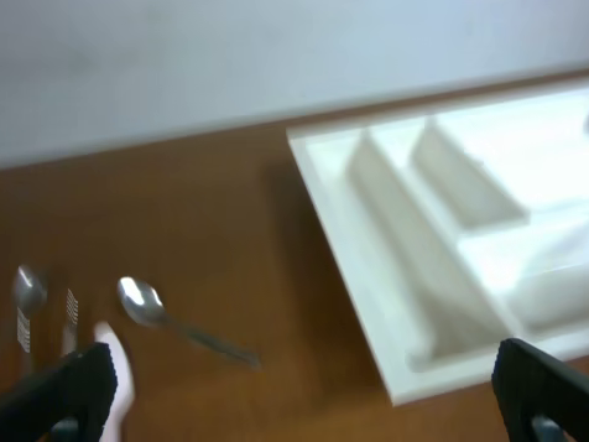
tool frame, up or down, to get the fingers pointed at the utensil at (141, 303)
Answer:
Move the gripper down.
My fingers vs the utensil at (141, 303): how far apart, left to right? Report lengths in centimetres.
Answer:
Roughly 14.3 cm to the left.
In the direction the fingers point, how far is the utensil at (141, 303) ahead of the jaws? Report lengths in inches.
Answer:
About 8.2 in.
